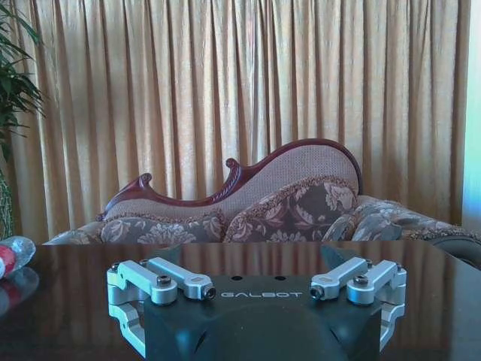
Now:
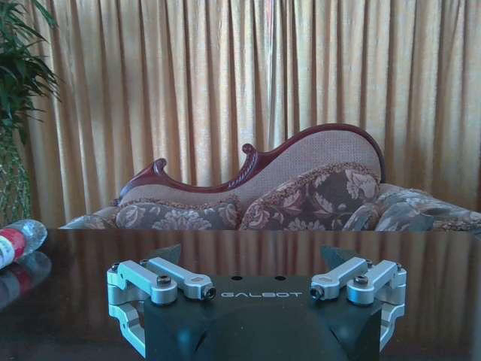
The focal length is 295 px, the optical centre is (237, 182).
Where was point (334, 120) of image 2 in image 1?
[314, 135]
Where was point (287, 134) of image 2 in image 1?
[269, 149]
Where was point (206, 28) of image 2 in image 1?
[190, 47]
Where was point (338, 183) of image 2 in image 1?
[318, 196]
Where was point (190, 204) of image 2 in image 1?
[175, 218]
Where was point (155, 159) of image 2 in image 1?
[140, 173]
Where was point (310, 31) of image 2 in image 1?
[289, 51]
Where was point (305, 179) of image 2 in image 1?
[286, 192]
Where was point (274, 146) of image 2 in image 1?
[257, 160]
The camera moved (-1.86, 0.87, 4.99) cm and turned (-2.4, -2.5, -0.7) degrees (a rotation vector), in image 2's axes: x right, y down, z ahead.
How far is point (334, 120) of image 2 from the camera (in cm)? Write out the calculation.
Same point in image 1: (314, 135)
Lens distortion: small
With the camera's turn undone = (314, 135) rotated by (2.4, 2.5, 0.7) degrees = (329, 123)
Shift in x = 329 − 334 = -5 px, too small to triangulate
Depth ≈ 226.8 cm
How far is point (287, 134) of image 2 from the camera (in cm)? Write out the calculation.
Same point in image 1: (269, 149)
Lens distortion: small
With the camera's turn undone = (269, 149) rotated by (2.4, 2.5, 0.7) degrees = (283, 137)
Shift in x = 283 − 287 = -4 px, too small to triangulate
Depth ≈ 230.0 cm
